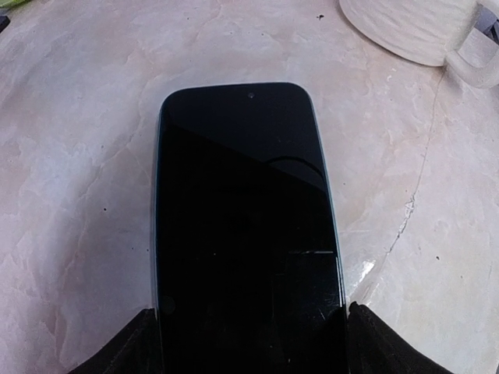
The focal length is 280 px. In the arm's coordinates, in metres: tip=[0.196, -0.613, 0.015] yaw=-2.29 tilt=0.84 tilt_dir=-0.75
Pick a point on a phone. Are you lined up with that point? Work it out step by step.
Phone: pixel (250, 286)
Where the gripper would land if lowered vertically: (253, 323)
Offset right in the image ≈ 0.000 m
Offset up in the image ≈ 0.014 m
Image right, in the arm's axes = (cos(yaw), sin(yaw)) = (cos(-2.29), sin(-2.29)) = (-0.659, -0.752)
Image up, in the arm's axes = (-sin(yaw), cos(yaw)) = (0.752, -0.659)
Move = offset right * image right + offset up * image up = 0.000 * (-0.659, -0.752) + 0.014 * (0.752, -0.659) = (0.011, -0.009) m
Goal = tip + move = (0.196, -0.613) + (0.011, -0.009) = (0.207, -0.622) m
Distance to move = sqrt(0.011^2 + (-0.009)^2) = 0.014 m
Lined up (within 0.02 m)? 0.014 < 0.02, so yes
